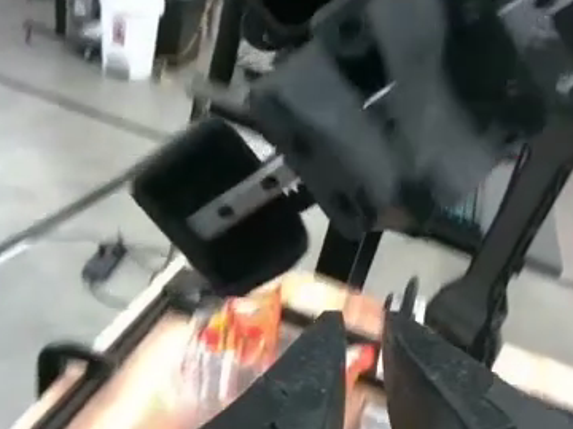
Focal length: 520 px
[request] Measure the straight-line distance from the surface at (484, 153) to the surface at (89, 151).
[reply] 3.10 m
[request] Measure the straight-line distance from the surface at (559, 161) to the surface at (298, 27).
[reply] 0.40 m
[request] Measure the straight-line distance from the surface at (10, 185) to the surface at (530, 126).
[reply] 2.75 m
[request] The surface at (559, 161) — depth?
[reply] 0.48 m
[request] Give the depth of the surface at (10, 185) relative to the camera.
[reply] 2.52 m
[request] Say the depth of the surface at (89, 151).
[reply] 3.00 m
